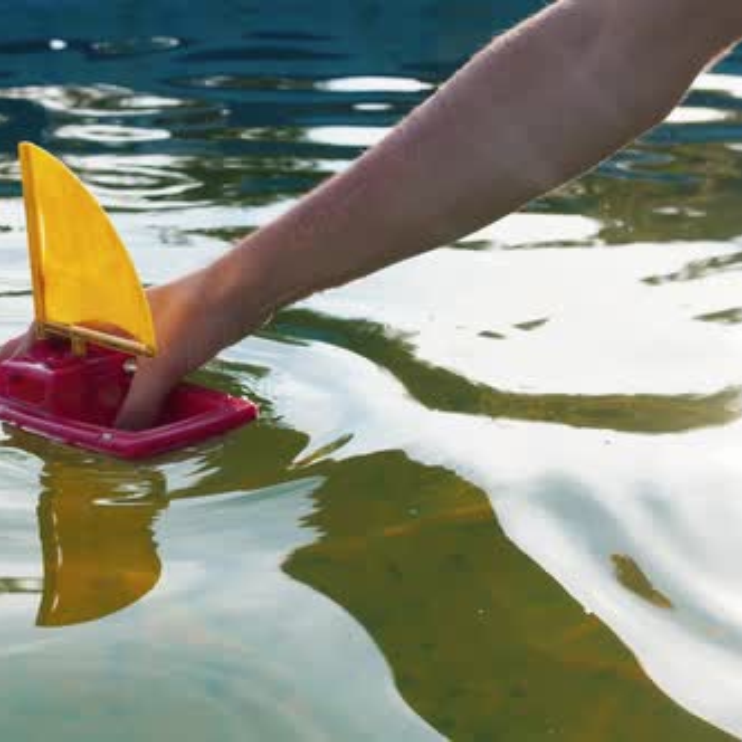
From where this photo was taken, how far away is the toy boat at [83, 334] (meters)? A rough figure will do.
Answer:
1.47
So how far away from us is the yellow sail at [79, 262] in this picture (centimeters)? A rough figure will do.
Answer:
147
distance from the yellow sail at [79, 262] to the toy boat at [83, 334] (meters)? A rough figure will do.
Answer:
0.04
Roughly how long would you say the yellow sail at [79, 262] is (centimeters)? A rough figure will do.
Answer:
14
